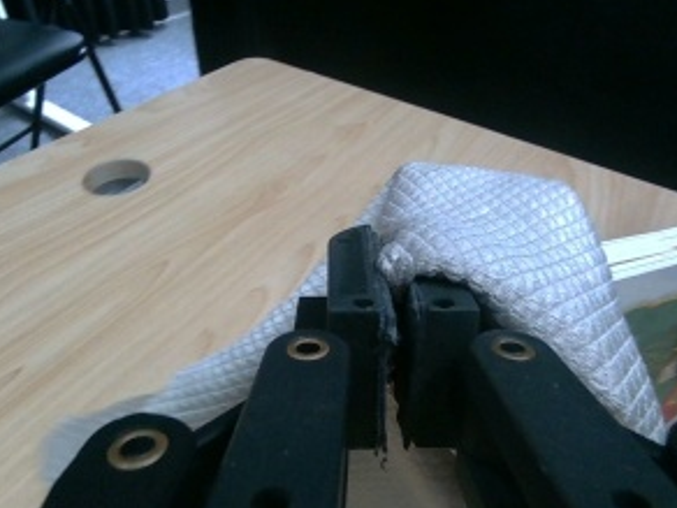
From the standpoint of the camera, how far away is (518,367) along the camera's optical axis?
6.8 centimetres

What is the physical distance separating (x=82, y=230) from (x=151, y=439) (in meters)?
0.312

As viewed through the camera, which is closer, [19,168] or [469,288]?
[469,288]

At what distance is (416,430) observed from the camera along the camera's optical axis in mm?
83

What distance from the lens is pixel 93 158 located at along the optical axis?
15.55 inches

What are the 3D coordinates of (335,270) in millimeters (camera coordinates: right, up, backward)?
(-1, -3, -91)

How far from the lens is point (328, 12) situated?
4.236 feet

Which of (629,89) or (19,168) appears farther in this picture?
(629,89)

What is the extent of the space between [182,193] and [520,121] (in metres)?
1.008

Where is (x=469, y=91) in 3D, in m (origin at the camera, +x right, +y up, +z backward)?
(0.312, 0.387, -1.200)

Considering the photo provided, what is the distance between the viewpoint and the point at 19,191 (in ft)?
1.184

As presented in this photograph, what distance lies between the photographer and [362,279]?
0.286ft

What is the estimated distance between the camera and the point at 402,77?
1.284 meters

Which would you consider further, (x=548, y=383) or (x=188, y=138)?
(x=188, y=138)

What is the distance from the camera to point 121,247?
0.320 metres

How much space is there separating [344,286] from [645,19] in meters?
1.096

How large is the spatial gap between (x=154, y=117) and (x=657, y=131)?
1001 millimetres
